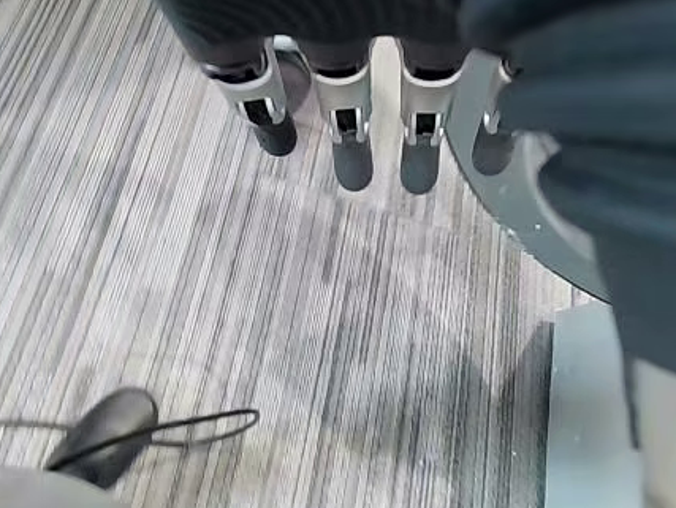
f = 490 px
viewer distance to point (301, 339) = 0.576 meters
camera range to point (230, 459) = 0.523 meters
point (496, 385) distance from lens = 0.633 meters
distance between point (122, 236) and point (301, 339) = 0.219 meters
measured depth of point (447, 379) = 0.615 meters
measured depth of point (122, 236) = 0.555 meters
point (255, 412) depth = 0.541 meters
